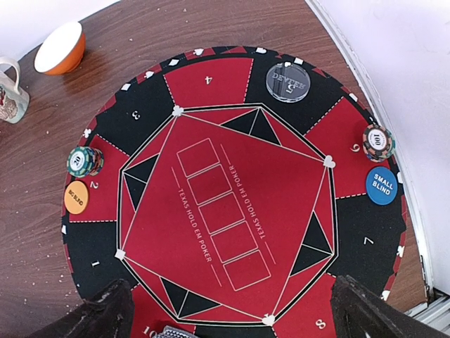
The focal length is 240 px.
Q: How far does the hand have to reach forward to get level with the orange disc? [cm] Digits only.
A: 19.6
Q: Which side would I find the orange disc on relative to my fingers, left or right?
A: left
